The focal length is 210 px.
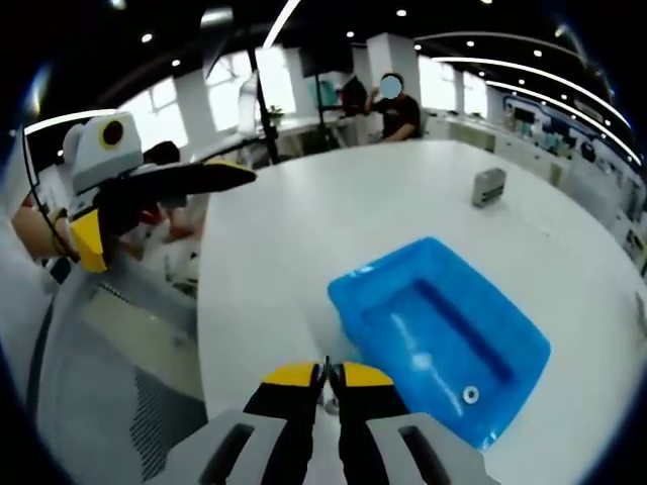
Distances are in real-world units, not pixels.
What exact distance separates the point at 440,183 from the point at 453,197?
0.075m

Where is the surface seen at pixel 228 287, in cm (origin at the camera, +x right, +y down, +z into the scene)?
(-12.6, 3.8, 25.6)

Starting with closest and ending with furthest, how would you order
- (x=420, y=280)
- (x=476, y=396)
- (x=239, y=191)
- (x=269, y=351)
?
(x=476, y=396) → (x=269, y=351) → (x=420, y=280) → (x=239, y=191)

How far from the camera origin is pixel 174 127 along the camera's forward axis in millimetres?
2612

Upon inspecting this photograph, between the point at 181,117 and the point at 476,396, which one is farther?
the point at 181,117

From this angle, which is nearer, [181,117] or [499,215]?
[499,215]

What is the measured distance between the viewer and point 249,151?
70.99 inches

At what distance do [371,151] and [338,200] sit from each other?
1.359 ft

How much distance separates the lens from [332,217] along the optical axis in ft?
1.155

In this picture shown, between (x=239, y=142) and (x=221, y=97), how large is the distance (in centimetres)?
354.1

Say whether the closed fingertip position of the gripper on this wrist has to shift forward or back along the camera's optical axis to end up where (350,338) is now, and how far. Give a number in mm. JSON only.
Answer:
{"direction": "forward", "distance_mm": 60}

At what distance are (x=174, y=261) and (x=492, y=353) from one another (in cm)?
93.7

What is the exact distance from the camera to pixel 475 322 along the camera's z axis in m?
0.161

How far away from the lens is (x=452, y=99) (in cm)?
350.4

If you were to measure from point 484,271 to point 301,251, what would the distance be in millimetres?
253

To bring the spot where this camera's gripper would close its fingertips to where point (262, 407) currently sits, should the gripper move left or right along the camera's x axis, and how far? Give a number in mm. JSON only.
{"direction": "left", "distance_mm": 27}

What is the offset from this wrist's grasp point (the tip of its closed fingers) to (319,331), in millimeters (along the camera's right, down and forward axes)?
(-10, 9, 73)

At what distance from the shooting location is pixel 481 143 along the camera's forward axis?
195.0cm

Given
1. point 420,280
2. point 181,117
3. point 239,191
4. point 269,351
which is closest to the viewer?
point 269,351

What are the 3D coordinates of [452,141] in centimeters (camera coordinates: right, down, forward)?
(63.9, -59.1, 83.3)

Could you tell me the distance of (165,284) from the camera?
20.5 centimetres

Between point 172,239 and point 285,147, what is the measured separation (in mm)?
2237

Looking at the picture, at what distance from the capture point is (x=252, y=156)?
1826 millimetres

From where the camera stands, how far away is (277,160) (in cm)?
82.9

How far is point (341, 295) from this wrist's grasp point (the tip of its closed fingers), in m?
0.053

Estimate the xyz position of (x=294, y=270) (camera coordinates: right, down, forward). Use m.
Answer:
(-0.040, 0.015, 0.267)

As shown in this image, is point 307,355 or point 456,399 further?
point 307,355
